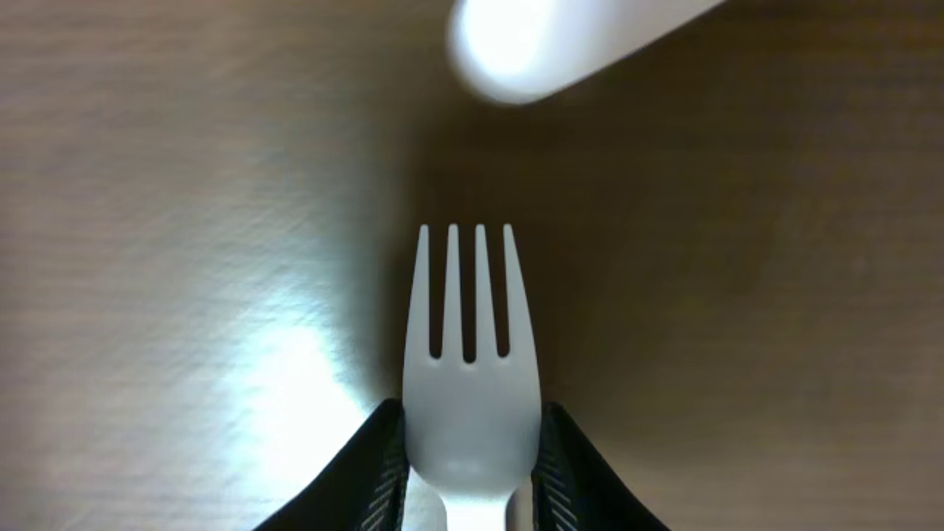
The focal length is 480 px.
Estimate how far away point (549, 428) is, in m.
0.085
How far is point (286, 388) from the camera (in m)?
0.101
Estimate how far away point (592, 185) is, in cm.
9.1
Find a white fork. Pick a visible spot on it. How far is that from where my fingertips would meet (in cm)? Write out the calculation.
Where the fingertips would meet: pixel (466, 439), depth ≈ 9.5 cm
White fork: pixel (469, 400), depth ≈ 8.8 cm
Forward = object depth − fingertip depth = 8.8 − 9.5 = -0.7 cm
Right of the fingertips ≈ 0.1 cm
Down from the fingertips ≈ -1.0 cm
Straight-line distance = √(forward² + right² + down²) = √((-0.7)² + 0.1² + (-1.0)²) = 1.2 cm
